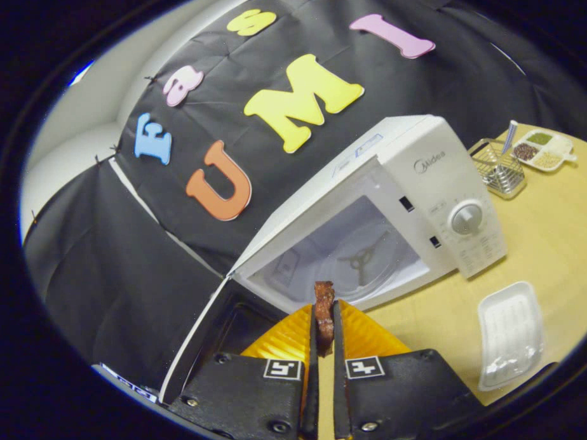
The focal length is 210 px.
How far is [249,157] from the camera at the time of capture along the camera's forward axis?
0.74 metres

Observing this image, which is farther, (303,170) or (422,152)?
(303,170)

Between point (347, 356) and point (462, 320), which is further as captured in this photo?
point (462, 320)

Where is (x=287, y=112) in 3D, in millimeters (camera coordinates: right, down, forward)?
(-33, -430, 628)

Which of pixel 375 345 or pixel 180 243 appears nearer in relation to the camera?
pixel 375 345

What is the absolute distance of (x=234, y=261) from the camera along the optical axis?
3.371 ft

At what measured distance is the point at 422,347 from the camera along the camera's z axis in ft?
0.65

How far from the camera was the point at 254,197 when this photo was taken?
2.700ft

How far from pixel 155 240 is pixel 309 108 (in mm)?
918

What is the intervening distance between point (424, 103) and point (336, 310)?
27.61 inches

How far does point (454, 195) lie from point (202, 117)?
90.9 cm

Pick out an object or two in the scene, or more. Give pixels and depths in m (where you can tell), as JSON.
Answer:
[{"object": "food", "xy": [324, 313], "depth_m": 0.119}, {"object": "divided dish", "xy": [543, 150]}, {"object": "empty white tray", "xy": [508, 333]}, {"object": "table", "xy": [575, 231]}, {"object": "microwave", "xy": [416, 180], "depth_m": 0.166}, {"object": "wire basket", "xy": [499, 167]}]

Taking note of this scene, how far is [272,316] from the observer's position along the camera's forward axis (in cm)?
35.2

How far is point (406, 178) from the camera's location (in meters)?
0.17

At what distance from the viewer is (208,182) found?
2.770ft

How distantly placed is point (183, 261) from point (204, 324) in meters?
0.72

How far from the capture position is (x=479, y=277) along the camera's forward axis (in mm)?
208

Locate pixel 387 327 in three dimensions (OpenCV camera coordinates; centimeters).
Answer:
(16.3, 22.3, 28.9)
